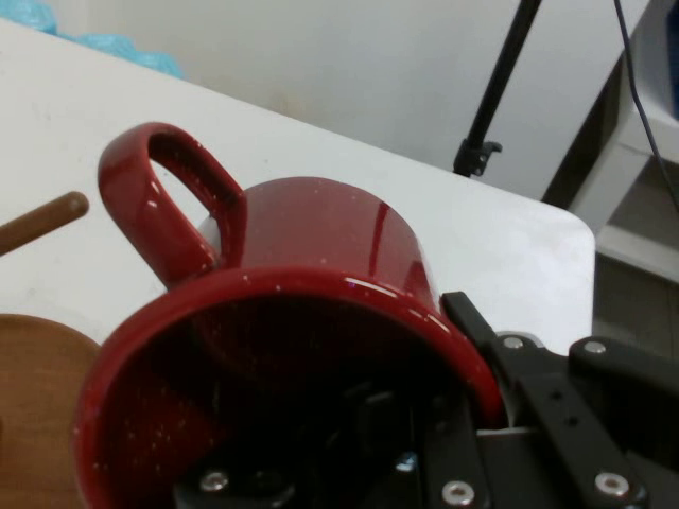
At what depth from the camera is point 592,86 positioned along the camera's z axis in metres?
0.885

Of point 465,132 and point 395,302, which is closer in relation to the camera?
point 395,302

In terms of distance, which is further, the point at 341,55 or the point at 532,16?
the point at 341,55

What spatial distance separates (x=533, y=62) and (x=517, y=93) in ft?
0.169

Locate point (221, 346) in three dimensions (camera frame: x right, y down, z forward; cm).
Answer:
(-3.5, 2.7, 18.8)

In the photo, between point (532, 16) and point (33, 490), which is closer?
point (33, 490)

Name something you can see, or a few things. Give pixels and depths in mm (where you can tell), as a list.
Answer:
- low peg (42, 222): 218 mm
- red mug (309, 319)

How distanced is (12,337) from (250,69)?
2.263 ft

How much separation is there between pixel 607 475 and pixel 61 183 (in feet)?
1.436

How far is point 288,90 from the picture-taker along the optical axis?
0.979 meters

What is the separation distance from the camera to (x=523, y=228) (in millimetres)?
527

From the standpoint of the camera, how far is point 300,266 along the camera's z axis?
124 mm

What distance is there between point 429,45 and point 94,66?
486 millimetres

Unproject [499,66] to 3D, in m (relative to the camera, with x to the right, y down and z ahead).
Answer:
(0.156, -0.184, 0.633)

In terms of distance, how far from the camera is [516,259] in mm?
499

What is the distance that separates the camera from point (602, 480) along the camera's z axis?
0.093m

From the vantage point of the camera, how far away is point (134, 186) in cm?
13.5

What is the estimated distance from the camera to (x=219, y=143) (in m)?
0.520
